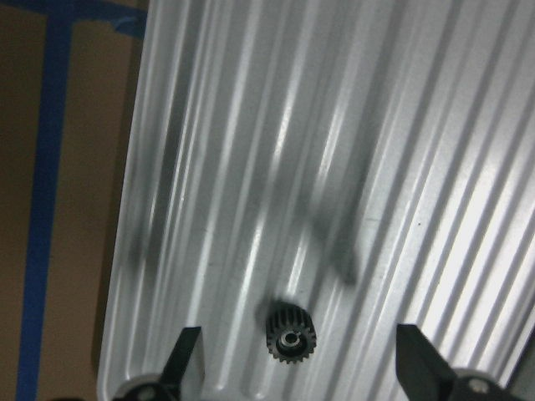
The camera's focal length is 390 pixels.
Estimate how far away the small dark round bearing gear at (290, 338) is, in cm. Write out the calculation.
True size ≈ 2.3 cm
Opposite edges: (289, 305), (292, 361)
Size in the image = √((292 − 289)² + (361 − 305)²) = 56 px
Depth = focal length × true size / size in the image = 390 × 2.3 / 56 = 16.0 cm
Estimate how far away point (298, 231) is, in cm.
16.5
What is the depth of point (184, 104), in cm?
15.1
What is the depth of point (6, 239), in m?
0.167
